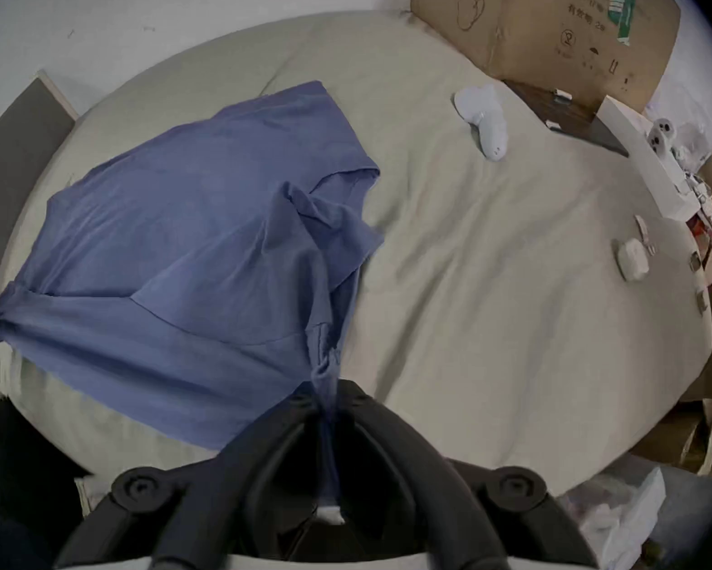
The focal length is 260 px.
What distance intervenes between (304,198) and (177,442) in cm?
23.7

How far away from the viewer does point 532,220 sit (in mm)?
224

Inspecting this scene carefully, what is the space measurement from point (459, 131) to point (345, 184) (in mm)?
173

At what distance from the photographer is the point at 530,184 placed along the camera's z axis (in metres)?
0.240

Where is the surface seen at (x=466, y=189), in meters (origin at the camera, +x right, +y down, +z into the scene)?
(0.114, -0.095, 0.235)

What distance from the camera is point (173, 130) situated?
0.249 m

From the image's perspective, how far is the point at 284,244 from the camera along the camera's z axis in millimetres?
194

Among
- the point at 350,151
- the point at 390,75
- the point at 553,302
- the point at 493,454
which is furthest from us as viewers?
the point at 390,75

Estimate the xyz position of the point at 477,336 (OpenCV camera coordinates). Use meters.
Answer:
(0.096, 0.040, 0.188)

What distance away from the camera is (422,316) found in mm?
195

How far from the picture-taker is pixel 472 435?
0.163 meters

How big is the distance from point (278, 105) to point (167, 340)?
0.963 ft

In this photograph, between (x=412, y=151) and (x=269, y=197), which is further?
(x=412, y=151)

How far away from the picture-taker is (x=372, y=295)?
0.201 metres

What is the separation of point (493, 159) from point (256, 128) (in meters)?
0.278

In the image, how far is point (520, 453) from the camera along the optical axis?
0.155 metres

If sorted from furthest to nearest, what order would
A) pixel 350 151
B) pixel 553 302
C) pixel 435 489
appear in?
pixel 350 151, pixel 553 302, pixel 435 489

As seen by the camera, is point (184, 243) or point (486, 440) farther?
point (184, 243)

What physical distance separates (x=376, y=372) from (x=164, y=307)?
18.3 centimetres

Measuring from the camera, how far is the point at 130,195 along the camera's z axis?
0.693 ft

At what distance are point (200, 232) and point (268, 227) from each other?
7.2cm

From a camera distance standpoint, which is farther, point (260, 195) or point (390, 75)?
point (390, 75)

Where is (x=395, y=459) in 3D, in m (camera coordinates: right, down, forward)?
(0.011, 0.046, 0.058)
